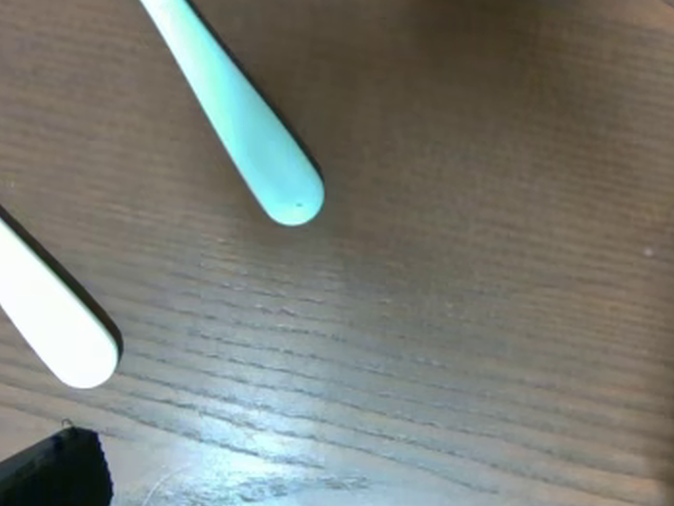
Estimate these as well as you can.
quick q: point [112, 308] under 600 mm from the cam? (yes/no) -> Yes
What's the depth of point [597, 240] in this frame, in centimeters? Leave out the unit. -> 22.6
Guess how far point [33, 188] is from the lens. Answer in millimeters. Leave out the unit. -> 226
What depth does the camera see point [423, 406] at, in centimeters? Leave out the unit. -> 22.9
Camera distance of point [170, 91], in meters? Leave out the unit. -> 0.224
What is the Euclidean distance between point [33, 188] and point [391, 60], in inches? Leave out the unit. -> 5.2
